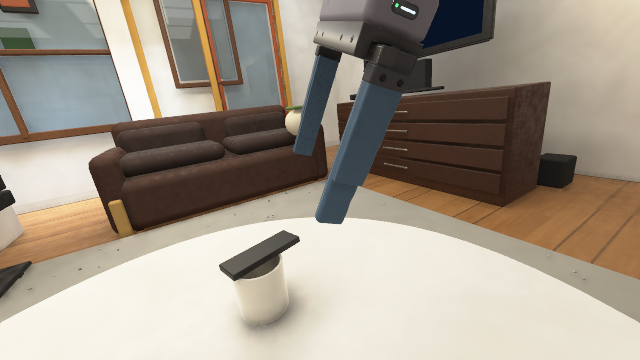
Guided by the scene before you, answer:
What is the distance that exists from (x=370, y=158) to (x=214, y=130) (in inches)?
114.28

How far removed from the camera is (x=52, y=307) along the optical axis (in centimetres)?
53.3

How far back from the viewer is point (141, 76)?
9.790ft

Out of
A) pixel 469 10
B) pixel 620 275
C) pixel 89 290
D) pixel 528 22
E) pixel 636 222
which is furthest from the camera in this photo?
pixel 528 22

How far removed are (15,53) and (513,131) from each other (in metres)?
4.410

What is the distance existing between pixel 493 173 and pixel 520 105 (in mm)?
444

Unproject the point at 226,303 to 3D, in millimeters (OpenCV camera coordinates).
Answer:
(-180, 237, 487)

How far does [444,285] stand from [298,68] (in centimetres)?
423.6

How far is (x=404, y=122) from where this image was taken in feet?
7.337

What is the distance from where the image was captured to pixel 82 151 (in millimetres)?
2978

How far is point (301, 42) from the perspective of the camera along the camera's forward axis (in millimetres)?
4087

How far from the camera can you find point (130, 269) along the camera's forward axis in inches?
25.16

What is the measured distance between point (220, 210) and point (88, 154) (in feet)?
7.014

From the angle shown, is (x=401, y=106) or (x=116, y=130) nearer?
(x=401, y=106)

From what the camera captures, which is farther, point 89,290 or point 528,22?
point 528,22

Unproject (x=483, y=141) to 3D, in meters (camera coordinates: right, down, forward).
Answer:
(1.094, -0.258, 1.695)

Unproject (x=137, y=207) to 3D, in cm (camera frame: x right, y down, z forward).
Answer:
(-139.9, 21.1, 194.2)

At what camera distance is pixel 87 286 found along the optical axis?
0.590 meters

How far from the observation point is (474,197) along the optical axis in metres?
1.863

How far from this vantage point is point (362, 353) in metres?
0.361

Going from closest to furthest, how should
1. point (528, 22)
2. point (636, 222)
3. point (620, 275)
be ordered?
point (620, 275) < point (636, 222) < point (528, 22)

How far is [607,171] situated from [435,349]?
8.643 ft

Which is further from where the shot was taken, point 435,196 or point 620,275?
point 435,196
